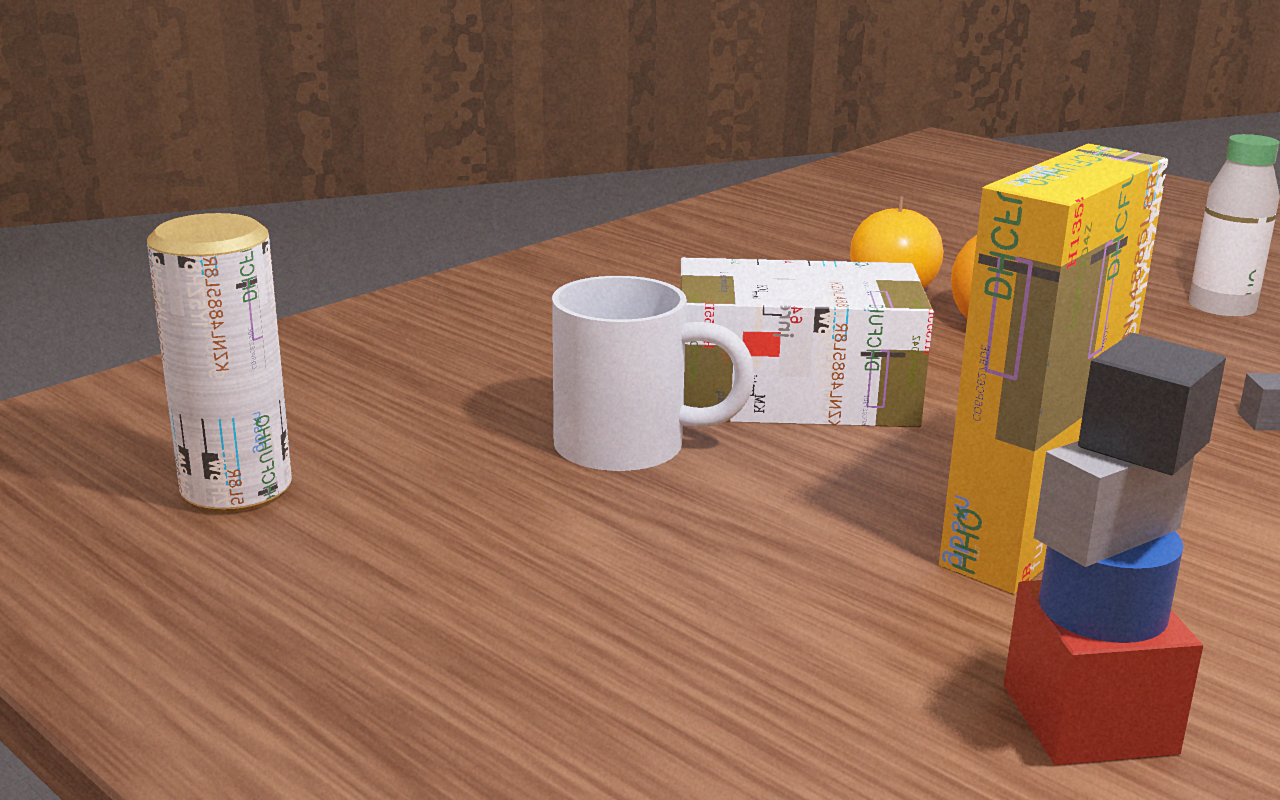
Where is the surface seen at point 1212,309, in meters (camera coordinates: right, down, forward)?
(0.380, -0.060, 0.949)

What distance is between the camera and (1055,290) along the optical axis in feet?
1.854

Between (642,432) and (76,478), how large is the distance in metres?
0.282

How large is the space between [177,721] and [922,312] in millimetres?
422

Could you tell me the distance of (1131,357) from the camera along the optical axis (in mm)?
484

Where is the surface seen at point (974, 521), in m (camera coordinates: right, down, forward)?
(0.146, 0.053, 0.624)

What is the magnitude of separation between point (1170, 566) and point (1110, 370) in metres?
0.074

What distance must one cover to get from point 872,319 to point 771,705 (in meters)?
0.271

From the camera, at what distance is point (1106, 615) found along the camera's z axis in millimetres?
499

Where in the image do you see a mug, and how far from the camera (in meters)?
(631, 372), 0.704 meters

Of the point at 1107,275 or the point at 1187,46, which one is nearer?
the point at 1107,275

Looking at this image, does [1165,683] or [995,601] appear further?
[995,601]

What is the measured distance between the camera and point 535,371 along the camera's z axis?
84.2 cm

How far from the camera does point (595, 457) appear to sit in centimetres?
72.5

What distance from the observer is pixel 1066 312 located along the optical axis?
578 mm

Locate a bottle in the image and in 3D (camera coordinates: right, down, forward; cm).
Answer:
(1237, 229), at (38.6, -11.0, 92.3)

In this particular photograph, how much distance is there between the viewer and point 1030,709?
1.754ft

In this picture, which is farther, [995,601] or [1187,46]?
[1187,46]

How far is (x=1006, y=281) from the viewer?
0.578m
